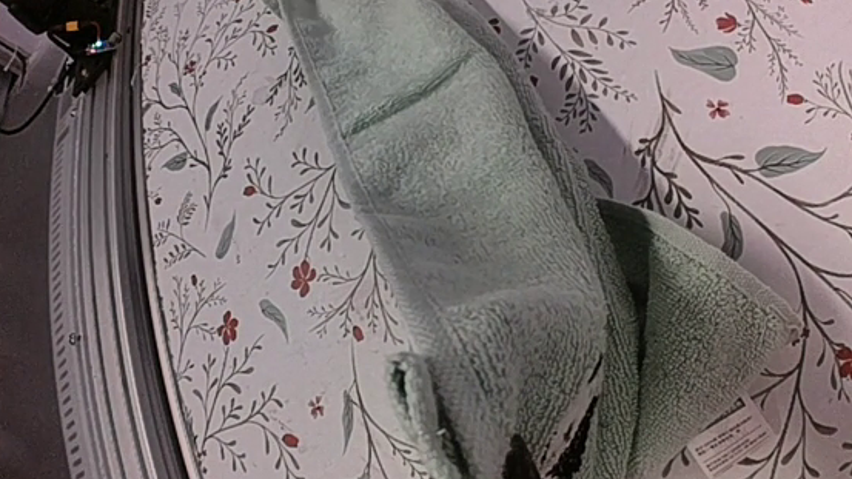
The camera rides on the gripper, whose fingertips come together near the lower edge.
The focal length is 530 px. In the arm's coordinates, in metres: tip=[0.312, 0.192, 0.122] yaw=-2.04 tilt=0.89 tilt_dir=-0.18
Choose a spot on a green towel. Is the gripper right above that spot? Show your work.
Green towel: pixel (621, 284)
Spot straight below the gripper: (584, 422)
Error right in the picture ≈ 0.020 m
Error up in the picture ≈ 0.053 m
Picture right, in the arm's axes = (cos(yaw), sin(yaw)) = (cos(-2.04), sin(-2.04)) = (-0.452, -0.892)
Picture up, in the arm's axes = (-sin(yaw), cos(yaw)) = (0.892, -0.452)
Move = error right × picture right + error up × picture up = 0.020 × (-0.452, -0.892) + 0.053 × (0.892, -0.452) = (0.038, -0.042) m
Goal = tip + move = (0.312, 0.192) + (0.038, -0.042) = (0.350, 0.150) m
Length of the move = √(0.038² + (-0.042)²) = 0.057 m
Lined up (within 0.02 m)? 0.057 ≥ 0.02, so no
